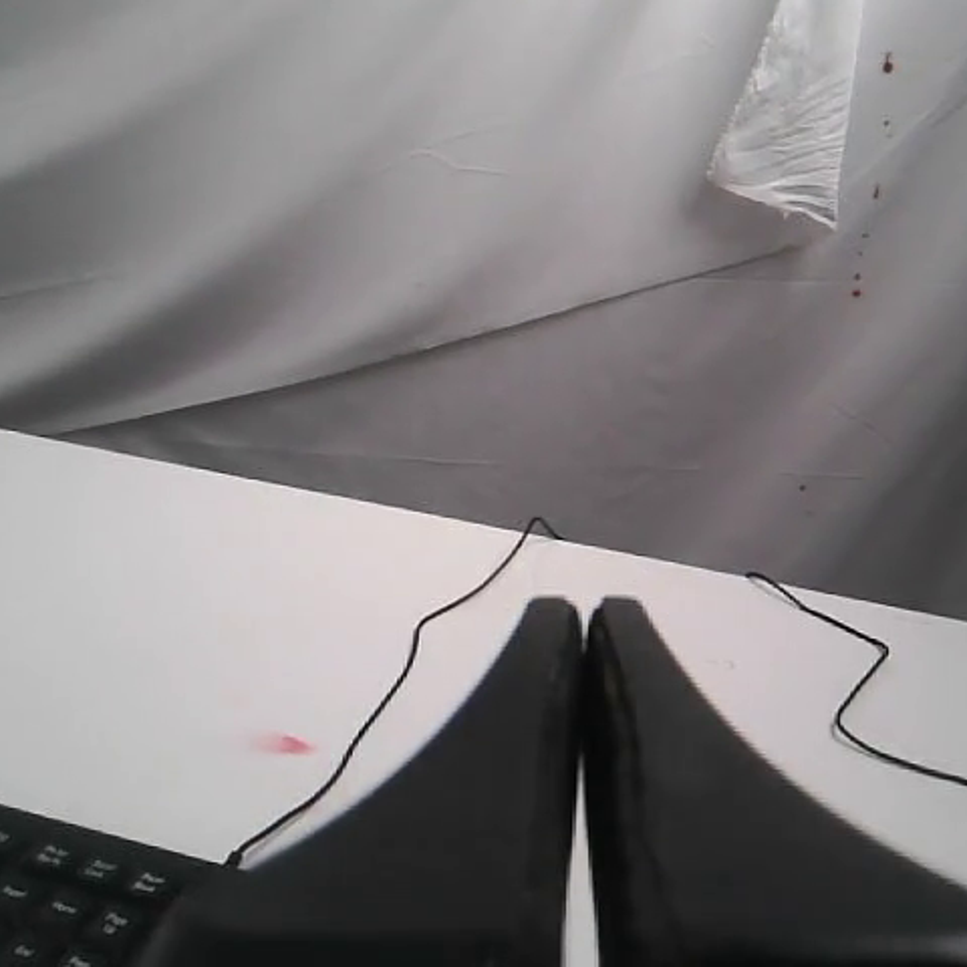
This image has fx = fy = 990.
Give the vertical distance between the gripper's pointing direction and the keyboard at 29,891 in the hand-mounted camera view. Jog 19.0 cm down.
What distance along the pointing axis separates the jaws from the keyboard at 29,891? 16.8 cm along the approach axis.
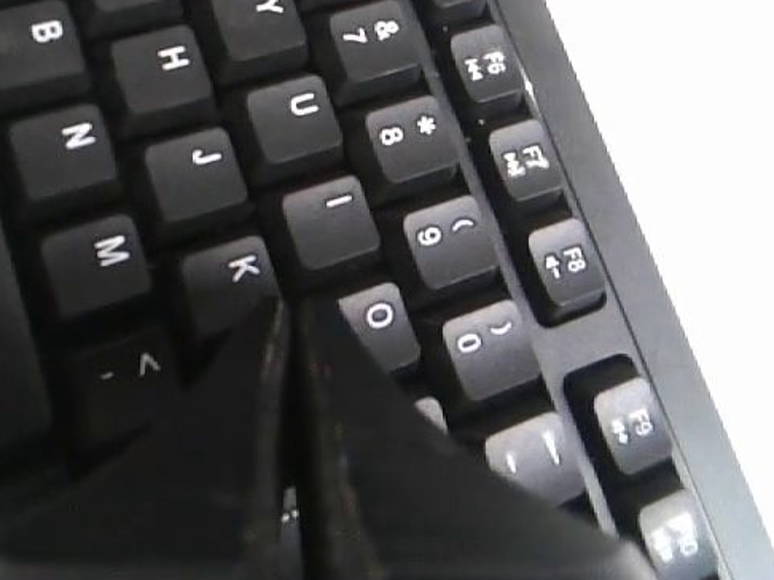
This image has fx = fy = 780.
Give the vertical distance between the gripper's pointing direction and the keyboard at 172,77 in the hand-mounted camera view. Jog 4.3 cm up.
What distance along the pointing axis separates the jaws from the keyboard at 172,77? 2.9 cm along the approach axis.
